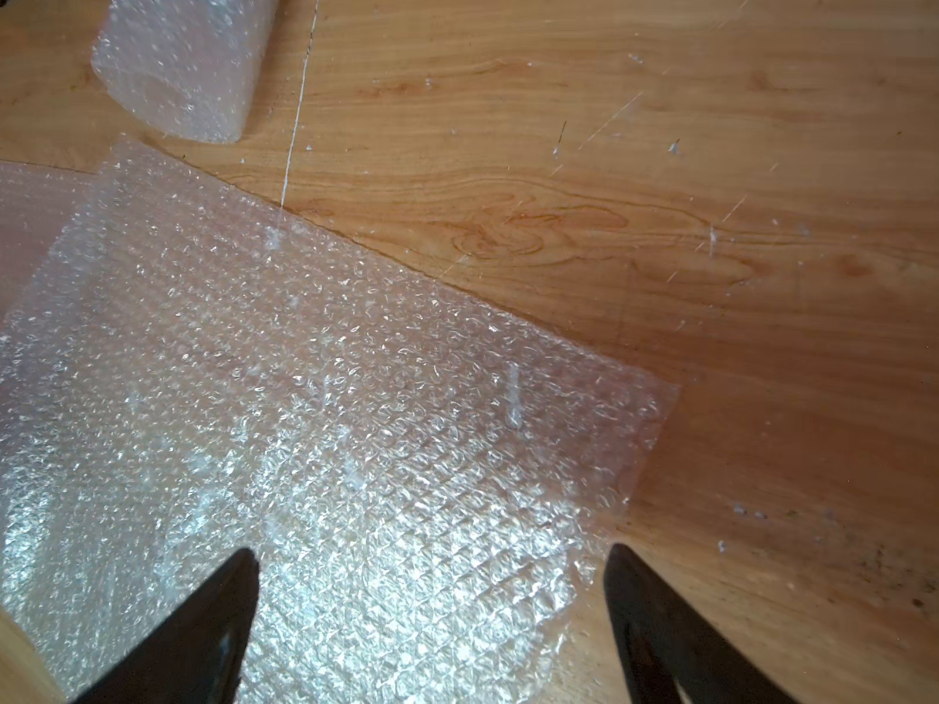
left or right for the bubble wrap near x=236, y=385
left
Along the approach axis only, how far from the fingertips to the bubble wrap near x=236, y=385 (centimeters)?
13.9
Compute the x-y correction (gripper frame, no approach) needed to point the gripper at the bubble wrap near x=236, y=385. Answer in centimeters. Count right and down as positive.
-12.1, 4.0
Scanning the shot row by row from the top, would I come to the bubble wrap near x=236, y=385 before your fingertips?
yes
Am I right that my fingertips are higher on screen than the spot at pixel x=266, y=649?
yes
